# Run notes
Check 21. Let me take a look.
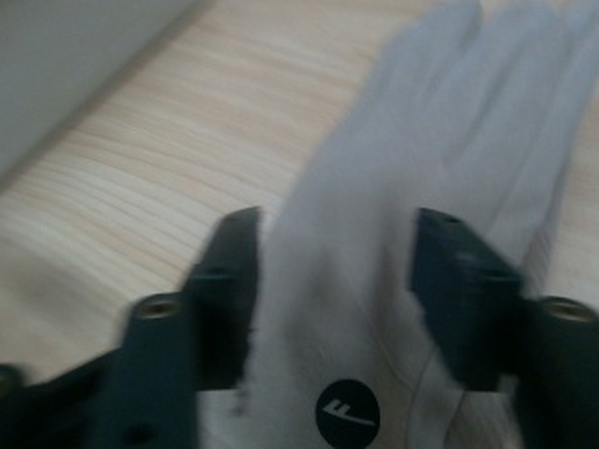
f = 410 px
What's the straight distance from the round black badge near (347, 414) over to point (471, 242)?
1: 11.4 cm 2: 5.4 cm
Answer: 2
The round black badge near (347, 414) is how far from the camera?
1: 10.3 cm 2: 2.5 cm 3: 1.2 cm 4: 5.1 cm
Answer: 1
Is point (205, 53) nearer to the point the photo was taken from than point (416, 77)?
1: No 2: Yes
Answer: 1
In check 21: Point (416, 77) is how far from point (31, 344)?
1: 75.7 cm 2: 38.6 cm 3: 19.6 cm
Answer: 3
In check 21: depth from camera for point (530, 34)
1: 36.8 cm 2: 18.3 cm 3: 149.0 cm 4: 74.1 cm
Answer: 2
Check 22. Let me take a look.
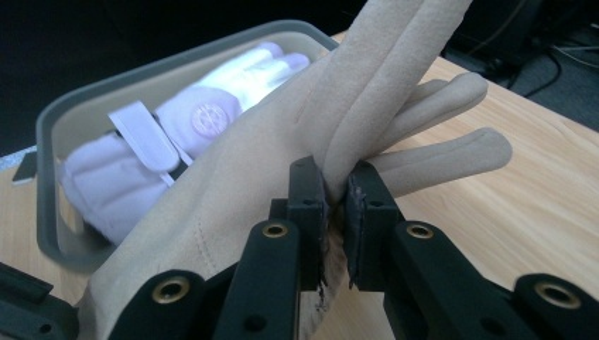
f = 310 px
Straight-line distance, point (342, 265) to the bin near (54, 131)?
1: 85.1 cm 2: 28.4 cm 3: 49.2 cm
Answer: 2
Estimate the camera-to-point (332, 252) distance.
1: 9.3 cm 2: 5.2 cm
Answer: 1
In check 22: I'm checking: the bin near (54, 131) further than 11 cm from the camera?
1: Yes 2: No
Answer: 1
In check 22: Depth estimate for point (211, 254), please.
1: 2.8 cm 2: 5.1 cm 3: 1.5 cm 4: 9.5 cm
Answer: 4
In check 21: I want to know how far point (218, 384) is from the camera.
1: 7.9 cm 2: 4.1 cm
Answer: 1
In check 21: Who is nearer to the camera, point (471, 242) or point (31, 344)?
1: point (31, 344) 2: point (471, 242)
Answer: 2
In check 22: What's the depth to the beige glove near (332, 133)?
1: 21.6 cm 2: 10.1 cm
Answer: 2
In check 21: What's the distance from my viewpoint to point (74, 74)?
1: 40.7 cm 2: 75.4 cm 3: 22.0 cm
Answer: 3
